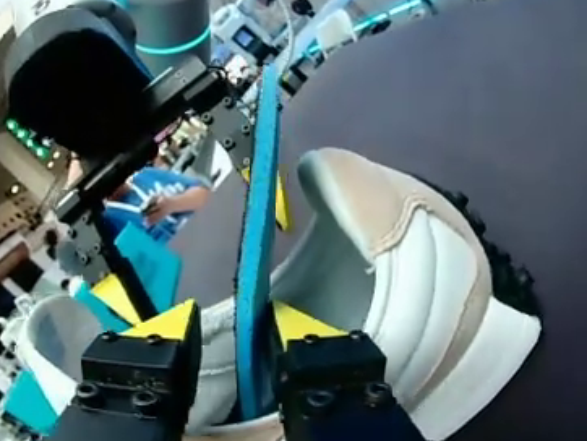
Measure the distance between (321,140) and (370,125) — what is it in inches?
4.88

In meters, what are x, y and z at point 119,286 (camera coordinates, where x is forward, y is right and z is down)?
(0.173, -0.095, 0.040)

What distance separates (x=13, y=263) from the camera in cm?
523.1

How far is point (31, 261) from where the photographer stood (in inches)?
220.92

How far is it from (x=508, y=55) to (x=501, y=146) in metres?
0.111

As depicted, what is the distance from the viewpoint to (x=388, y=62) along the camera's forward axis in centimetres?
48.0

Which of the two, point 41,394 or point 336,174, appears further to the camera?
point 41,394

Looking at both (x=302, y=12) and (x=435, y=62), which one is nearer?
(x=435, y=62)

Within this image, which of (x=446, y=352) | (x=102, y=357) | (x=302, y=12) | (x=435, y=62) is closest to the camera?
(x=102, y=357)

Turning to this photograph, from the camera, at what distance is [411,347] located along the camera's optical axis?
3.63 inches

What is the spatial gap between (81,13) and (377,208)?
0.541 feet

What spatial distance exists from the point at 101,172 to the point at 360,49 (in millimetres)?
651

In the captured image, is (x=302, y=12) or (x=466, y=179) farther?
(x=302, y=12)

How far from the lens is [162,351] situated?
0.082 m

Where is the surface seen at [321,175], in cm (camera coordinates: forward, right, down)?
(11.0, 0.9, -1.4)

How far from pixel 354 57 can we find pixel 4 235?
778.9 centimetres

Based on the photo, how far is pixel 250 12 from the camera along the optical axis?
251.7 cm

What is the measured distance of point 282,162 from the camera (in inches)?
23.78

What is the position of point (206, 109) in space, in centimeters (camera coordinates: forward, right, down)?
(17.6, -4.7, -6.0)

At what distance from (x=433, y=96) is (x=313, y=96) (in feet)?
1.512

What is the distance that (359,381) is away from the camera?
3.12 inches

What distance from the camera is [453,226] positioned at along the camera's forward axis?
0.348 feet

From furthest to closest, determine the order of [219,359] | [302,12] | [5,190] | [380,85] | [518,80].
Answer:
[5,190] → [302,12] → [380,85] → [518,80] → [219,359]
